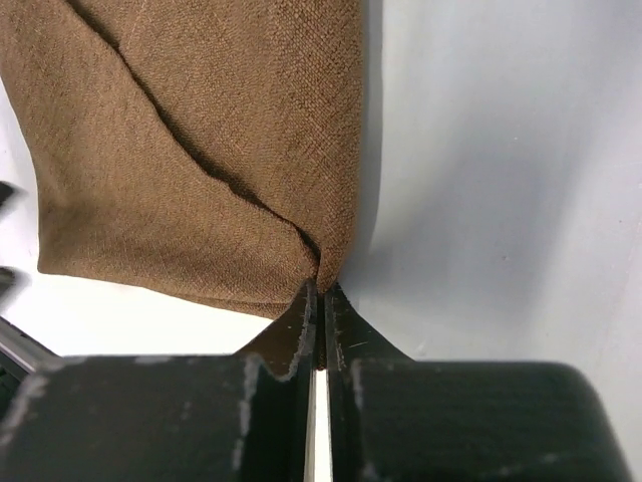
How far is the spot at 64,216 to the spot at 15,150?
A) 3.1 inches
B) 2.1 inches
A

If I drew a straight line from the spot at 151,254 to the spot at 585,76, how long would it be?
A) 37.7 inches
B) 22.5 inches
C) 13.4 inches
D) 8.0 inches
D

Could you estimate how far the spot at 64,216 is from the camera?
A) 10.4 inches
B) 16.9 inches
A

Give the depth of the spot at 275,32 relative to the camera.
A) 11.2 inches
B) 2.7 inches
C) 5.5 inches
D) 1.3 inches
C

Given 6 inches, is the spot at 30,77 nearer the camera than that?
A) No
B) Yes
A

